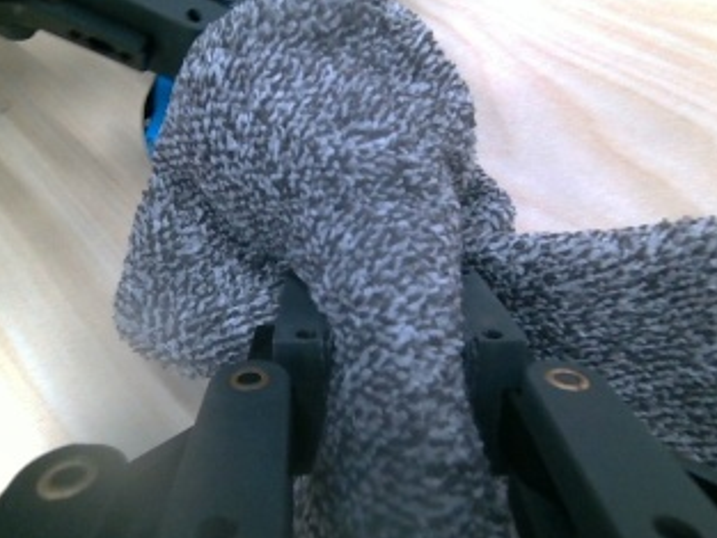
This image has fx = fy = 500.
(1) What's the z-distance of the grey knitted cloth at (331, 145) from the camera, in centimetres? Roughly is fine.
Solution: 8 cm
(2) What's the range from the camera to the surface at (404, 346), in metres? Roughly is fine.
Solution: 0.07 m
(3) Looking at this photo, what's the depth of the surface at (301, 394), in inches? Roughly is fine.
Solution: 3 in
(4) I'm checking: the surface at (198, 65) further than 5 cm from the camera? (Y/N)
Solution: Y
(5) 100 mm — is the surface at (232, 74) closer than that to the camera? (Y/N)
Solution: Y
